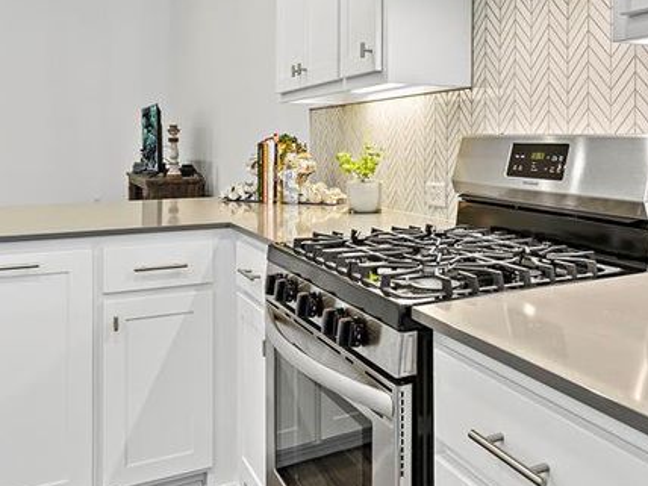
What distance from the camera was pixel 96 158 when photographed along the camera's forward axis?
7161 millimetres

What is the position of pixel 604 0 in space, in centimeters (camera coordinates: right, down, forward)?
(67, -58, 163)

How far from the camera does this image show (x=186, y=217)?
107 inches

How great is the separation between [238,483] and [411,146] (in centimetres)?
133

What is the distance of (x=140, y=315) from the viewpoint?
247 cm

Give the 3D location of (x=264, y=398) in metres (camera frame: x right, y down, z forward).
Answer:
(-0.16, 0.46, 2.22)

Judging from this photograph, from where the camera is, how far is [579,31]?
173 cm

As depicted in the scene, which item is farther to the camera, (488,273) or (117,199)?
(117,199)

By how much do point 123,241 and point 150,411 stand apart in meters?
0.57

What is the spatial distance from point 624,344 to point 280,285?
1.01 m

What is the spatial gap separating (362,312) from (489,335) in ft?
1.24

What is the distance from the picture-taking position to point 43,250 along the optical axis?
2353mm

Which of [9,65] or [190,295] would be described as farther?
[9,65]

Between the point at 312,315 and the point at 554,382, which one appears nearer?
the point at 554,382

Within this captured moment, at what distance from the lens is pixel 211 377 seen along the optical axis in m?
2.59

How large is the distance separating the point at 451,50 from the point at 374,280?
110 cm

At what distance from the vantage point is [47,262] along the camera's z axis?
2.36m

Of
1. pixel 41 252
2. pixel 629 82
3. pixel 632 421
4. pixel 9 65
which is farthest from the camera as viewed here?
pixel 9 65

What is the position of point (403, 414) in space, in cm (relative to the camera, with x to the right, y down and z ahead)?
(14, 29, 122)

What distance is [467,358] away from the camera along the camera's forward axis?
41.8 inches

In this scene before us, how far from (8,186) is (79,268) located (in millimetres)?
5042

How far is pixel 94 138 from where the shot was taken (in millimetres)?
7145

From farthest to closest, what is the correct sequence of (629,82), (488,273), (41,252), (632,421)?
(41,252), (629,82), (488,273), (632,421)
